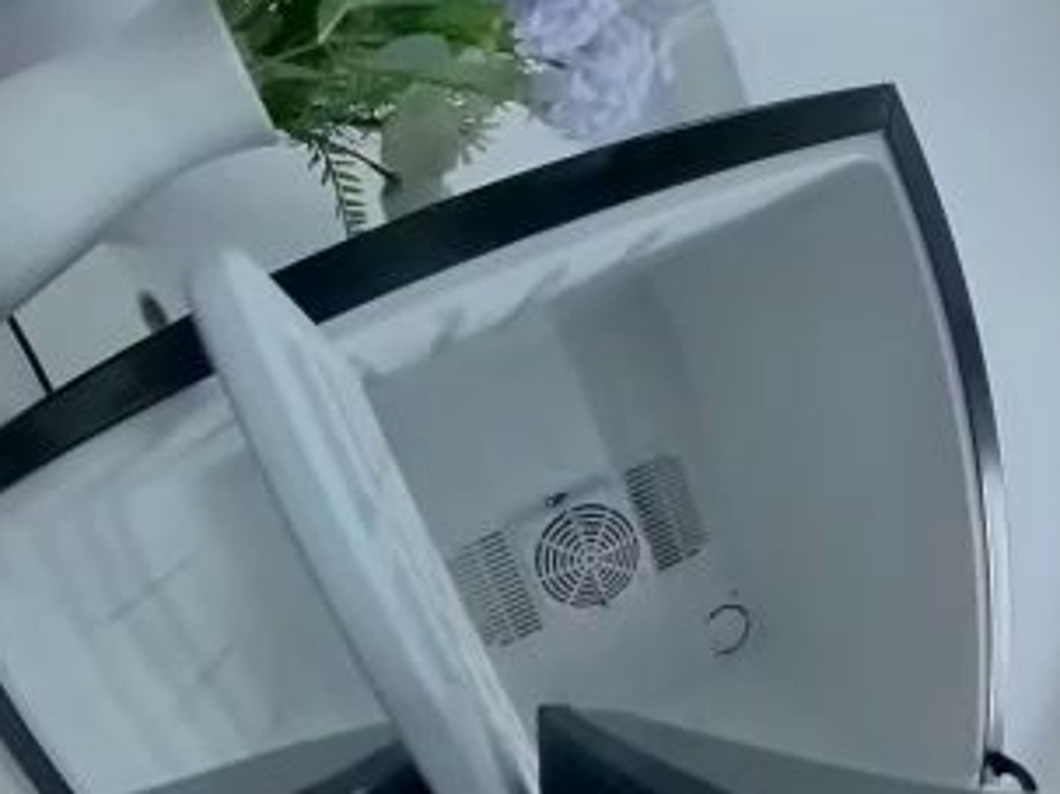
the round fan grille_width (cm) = 7.7
